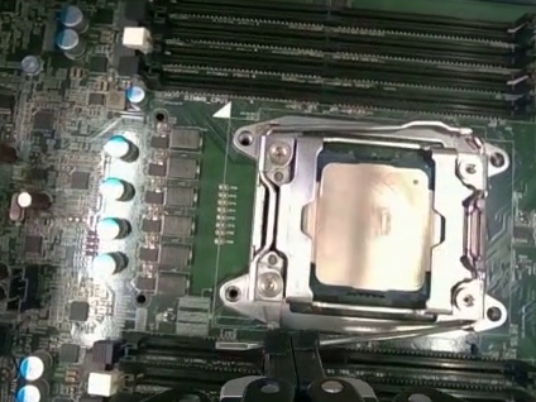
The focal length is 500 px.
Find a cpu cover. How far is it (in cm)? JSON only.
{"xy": [472, 156], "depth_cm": 18.1}
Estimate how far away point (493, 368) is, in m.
0.175
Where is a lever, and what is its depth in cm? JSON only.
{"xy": [420, 333], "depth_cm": 17.6}
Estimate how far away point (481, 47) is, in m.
0.188
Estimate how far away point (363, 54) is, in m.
0.190
